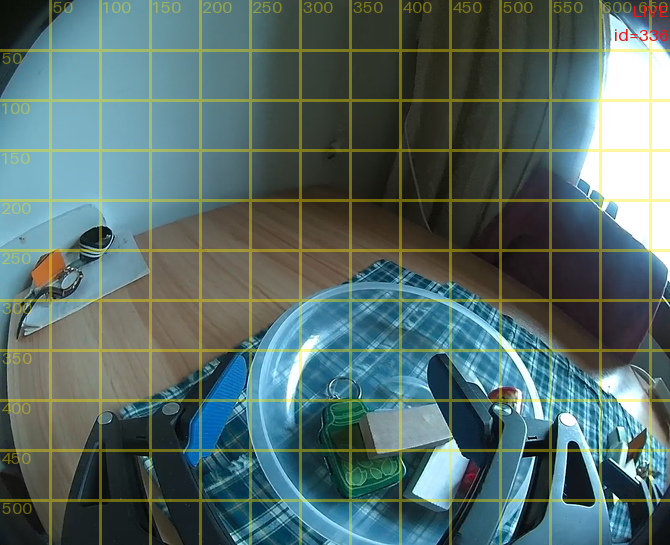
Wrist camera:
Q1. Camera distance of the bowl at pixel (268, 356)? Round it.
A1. about 15 cm

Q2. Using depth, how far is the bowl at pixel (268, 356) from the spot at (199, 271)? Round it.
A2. about 17 cm

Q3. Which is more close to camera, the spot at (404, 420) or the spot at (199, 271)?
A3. the spot at (404, 420)

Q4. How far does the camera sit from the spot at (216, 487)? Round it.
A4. about 10 cm

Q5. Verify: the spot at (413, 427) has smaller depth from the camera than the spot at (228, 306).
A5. yes

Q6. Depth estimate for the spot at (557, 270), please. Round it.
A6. about 40 cm

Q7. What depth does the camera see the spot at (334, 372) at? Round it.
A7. about 19 cm

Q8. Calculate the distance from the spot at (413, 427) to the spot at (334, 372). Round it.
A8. about 8 cm

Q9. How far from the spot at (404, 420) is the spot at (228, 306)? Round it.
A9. about 18 cm

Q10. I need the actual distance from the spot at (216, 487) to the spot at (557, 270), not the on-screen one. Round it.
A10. about 63 cm

